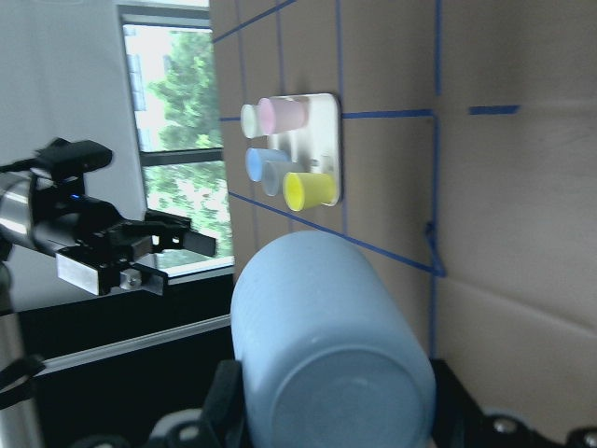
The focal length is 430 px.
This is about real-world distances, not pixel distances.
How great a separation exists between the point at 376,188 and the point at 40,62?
2.02 m

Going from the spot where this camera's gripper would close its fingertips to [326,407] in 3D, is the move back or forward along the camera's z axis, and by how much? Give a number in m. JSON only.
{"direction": "back", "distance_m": 0.041}

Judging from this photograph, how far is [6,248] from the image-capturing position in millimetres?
462

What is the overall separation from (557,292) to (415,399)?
45.6 cm

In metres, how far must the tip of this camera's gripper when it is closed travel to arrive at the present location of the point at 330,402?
0.04

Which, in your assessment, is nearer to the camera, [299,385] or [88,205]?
[299,385]

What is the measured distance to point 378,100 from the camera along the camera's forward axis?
718 millimetres

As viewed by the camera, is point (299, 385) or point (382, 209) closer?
point (299, 385)

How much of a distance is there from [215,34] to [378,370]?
1414 millimetres

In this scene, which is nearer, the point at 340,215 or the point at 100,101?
the point at 340,215

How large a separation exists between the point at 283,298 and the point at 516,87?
1.561ft

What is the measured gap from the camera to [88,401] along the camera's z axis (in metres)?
1.85

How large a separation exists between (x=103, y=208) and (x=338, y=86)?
51.5 cm

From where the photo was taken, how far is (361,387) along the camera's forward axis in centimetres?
11.8

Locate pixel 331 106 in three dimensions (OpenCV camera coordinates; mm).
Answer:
(54, -222, 837)

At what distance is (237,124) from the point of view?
1299 mm

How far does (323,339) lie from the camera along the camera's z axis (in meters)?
0.12

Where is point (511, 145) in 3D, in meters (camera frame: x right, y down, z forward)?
(0.249, -0.091, 0.516)

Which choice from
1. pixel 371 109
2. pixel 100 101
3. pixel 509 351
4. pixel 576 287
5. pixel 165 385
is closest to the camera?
pixel 576 287

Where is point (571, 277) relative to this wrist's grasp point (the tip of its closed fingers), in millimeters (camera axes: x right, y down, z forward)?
(286, 3, 318)

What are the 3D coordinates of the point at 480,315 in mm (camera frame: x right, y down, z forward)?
(245, 131, 598)

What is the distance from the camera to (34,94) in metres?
2.06

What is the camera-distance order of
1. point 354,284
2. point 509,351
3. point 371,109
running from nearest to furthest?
point 354,284, point 509,351, point 371,109

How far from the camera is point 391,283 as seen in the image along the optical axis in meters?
0.77

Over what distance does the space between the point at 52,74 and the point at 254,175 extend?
5.362 feet

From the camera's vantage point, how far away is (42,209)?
1.400 feet

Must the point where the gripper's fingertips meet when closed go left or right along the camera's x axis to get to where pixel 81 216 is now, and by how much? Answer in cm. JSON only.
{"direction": "left", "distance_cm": 23.0}
